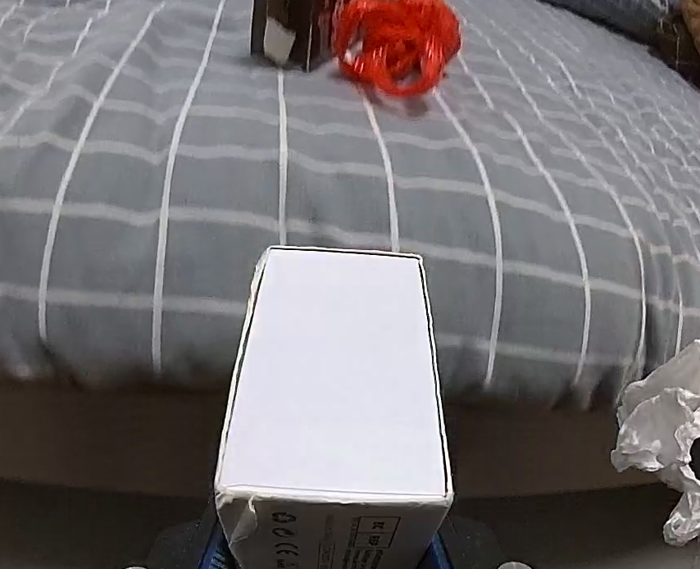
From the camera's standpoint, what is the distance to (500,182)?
24.3cm

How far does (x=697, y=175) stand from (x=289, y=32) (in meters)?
0.398

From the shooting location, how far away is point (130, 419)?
0.840 feet

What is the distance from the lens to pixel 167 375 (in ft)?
0.627

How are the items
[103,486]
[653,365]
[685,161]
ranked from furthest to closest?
[685,161]
[103,486]
[653,365]

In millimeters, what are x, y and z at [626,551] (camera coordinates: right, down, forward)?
(473, 420, 662)

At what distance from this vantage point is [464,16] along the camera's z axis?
0.531 metres

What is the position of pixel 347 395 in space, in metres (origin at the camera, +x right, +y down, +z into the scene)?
(0.000, 0.020, 0.089)

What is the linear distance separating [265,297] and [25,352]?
0.138 m

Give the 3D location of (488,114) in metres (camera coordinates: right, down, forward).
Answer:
(0.089, -0.112, 0.307)

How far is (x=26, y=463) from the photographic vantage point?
299mm

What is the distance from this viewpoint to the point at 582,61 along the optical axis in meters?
0.548

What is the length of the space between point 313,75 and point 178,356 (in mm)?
203

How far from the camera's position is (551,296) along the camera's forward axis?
222 mm

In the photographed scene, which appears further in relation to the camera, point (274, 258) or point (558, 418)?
point (558, 418)

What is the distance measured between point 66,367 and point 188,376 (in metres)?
0.053

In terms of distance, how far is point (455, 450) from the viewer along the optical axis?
0.327 m

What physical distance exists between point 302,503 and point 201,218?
146 millimetres

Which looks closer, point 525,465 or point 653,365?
point 653,365

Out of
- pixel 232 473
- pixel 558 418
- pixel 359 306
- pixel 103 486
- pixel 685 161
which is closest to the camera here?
pixel 232 473

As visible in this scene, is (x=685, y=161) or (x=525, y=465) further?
(x=685, y=161)

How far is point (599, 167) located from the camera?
30.4 cm

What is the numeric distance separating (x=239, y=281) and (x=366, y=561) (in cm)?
12.9
